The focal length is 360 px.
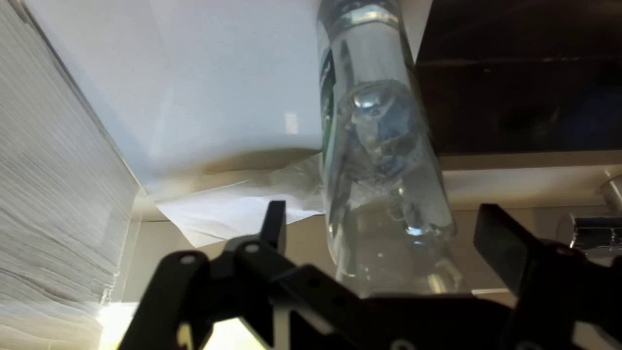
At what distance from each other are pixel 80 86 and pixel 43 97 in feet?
0.123

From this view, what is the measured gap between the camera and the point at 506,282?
136mm

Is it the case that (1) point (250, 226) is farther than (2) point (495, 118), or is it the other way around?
(2) point (495, 118)

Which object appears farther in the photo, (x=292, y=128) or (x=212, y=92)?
(x=292, y=128)

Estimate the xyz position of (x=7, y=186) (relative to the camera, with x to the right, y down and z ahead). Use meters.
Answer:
(-0.173, 0.006, 0.202)

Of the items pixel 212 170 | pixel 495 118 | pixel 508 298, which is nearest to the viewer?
pixel 212 170

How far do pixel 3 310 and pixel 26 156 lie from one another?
9.0cm

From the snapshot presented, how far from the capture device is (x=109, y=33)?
0.228 metres

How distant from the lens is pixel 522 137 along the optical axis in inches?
16.78

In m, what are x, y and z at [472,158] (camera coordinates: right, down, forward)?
(0.172, -0.020, 0.386)

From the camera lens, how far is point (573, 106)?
52.9cm

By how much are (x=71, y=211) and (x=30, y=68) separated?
4.09 inches

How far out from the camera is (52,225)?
244mm

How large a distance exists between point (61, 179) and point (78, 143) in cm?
3.4

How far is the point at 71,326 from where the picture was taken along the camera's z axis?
0.263 metres

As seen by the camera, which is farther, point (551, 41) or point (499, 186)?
point (551, 41)

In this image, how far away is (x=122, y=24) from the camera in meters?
0.222

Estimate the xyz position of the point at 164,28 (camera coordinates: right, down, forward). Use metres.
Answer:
(-0.095, -0.094, 0.225)

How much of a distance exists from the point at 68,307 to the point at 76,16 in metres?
0.201

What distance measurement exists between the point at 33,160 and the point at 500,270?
0.876ft

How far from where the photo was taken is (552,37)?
0.442 metres

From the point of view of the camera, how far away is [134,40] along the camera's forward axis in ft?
0.763

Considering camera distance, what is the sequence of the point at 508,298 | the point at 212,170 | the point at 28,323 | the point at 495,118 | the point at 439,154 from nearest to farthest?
1. the point at 28,323
2. the point at 212,170
3. the point at 439,154
4. the point at 508,298
5. the point at 495,118
